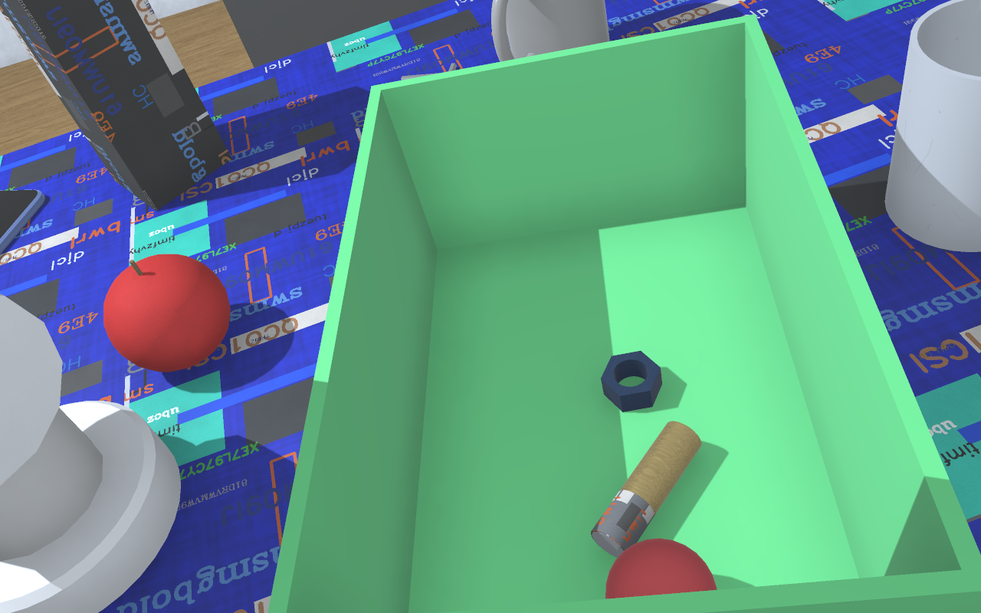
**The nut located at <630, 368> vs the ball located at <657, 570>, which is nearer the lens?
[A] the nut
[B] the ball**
[B] the ball

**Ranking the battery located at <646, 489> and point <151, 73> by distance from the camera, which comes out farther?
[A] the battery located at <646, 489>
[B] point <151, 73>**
[B] point <151, 73>

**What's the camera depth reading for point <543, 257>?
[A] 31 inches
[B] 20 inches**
[B] 20 inches

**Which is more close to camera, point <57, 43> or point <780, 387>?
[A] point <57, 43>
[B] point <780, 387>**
[B] point <780, 387>

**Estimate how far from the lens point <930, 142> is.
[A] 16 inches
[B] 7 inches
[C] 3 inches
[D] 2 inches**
[A] 16 inches

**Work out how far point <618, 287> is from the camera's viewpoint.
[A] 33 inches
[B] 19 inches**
[B] 19 inches

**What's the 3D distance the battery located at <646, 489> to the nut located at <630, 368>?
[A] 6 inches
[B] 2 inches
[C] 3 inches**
[C] 3 inches

